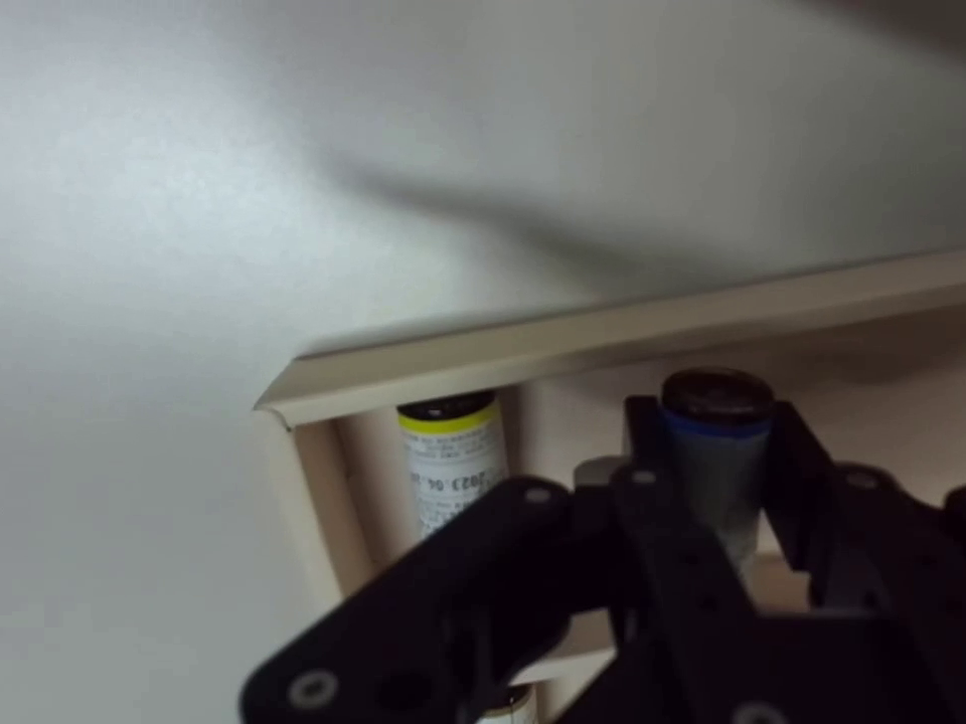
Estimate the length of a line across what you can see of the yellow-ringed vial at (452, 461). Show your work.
True size ≈ 2.3 cm
Endpoints: (409, 471), (505, 451)
Apparent size = √((505 − 409)² + (471 − 451)²) = 98 px
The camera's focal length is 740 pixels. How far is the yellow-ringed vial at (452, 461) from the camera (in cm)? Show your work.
Depth = focal length × true size ÷ apparent size = 740 × 2.3 ÷ 98 = 17.4 cm
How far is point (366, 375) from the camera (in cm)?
16.9
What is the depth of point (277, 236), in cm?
17.1
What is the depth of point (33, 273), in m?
0.168
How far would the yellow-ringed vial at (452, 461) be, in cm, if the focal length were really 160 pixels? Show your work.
Depth = focal length × true size ÷ apparent size = 160 × 2.3 ÷ 98 = 3.8 cm
